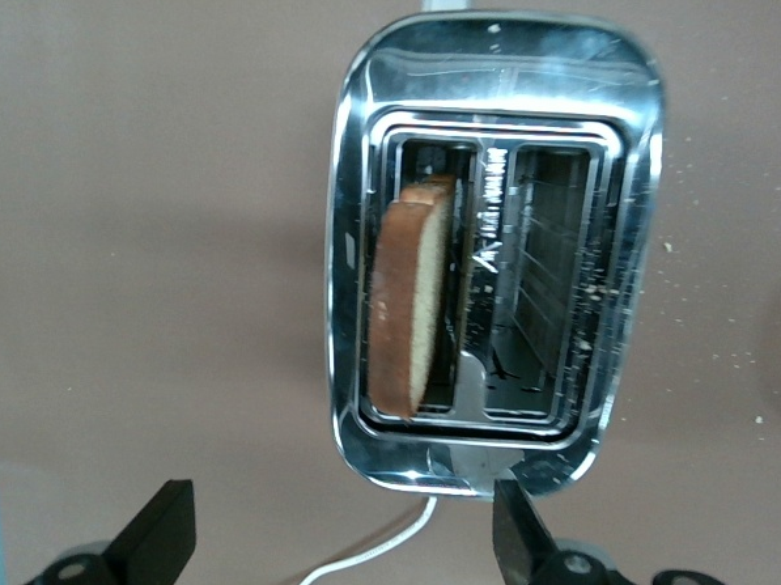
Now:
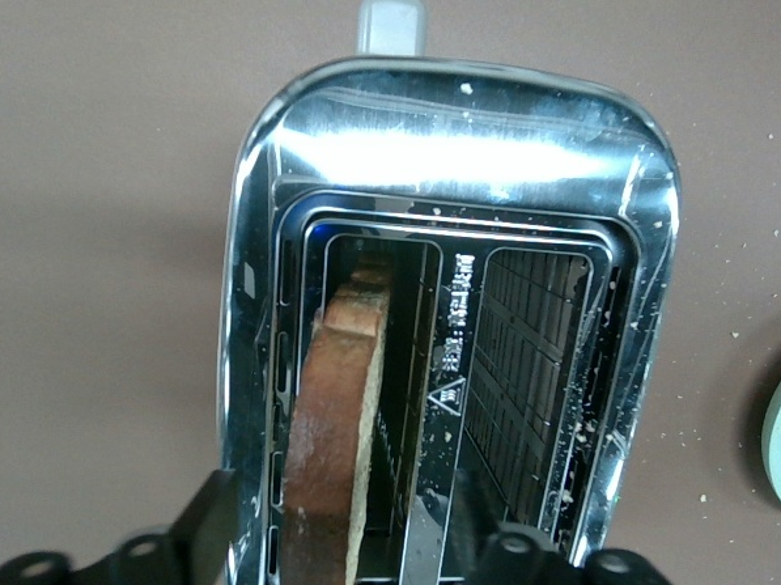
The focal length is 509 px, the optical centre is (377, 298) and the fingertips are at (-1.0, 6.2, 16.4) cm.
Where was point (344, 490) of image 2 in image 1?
[409, 290]
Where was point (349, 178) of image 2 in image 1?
[414, 98]
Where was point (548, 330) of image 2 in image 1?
[569, 219]
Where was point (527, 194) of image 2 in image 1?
[542, 101]
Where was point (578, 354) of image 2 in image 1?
[586, 225]
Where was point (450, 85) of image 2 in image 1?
[483, 27]
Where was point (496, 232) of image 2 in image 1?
[521, 133]
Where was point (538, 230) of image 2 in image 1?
[552, 131]
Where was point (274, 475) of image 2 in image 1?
[363, 319]
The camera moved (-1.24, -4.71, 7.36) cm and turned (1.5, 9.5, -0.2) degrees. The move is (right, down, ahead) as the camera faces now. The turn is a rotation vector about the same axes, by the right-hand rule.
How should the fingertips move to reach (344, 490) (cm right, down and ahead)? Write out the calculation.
Same point in image 1: (409, 290)
Lens distortion: small
Without the rotation = (409, 290) rotated by (-1.5, -9.5, 0.2) degrees = (324, 303)
Parallax in y = 303 - 490 = -187 px
Pixels from centre = 303 - 298 = 5 px
Depth = (focal length * move down - pixels from centre * move ahead) / parallax = (509 * (-4.71) - 5 * 7.36) / (-187) = (-2397.39 - 36.8) / (-187) = -2434.19 / (-187) = 13.0 cm
Right of the camera = (x - centre x) * depth / focal length = (344 - 377) * 13.0 / 509 = -0.8 cm
Down from the camera = (y - centre y) * depth / focal length = (490 - 298) * 13.0 / 509 = 4.9 cm
From the fingertips = (right, down, depth) - fingertips = (-0.8, 4.9, 13.0) - (-1.0, 6.2, 16.4) = (0.2, -1.3, -3.4) cm
Between the fingers? maybe
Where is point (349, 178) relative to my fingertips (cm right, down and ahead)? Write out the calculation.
Same point in image 1: (414, 98)
Lens distortion: small
Without the rotation = (414, 98) rotated by (-1.5, -9.5, 0.2) degrees = (330, 113)
Parallax in y = 113 - 178 = -65 px
Pixels from centre = 113 - 298 = -185 px
Depth = (focal length * move down - pixels from centre * move ahead) / parallax = (509 * (-4.71) - (-185) * 7.36) / (-65) = (-2397.39 - (-1361.6)) / (-65) = -1035.79 / (-65) = 15.9 cm
Right of the camera = (x - centre x) * depth / focal length = (349 - 377) * 15.9 / 509 = -0.9 cm
Down from the camera = (y - centre y) * depth / focal length = (178 - 298) * 15.9 / 509 = -3.7 cm
From the fingertips = (right, down, depth) - fingertips = (-0.9, -3.7, 15.9) - (-1.0, 6.2, 16.4) = (0.1, -9.9, -0.5) cm
Between the fingers? no
